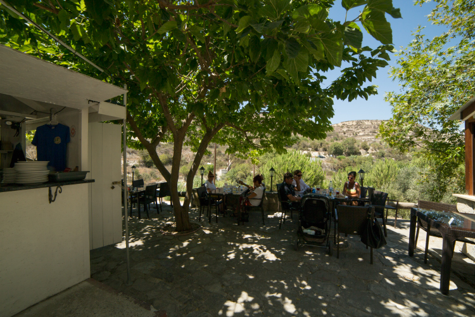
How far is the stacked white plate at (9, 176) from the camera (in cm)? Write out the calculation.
Opposite edges: (8, 167), (8, 183)
Actual size ~ 16.7 cm
Size in the image = 183 - 167 = 16 px
Focal length ~ 220 px
Depth = focal length * actual size / size in the image = 220 * 16.7 / 16 = 229.6 cm
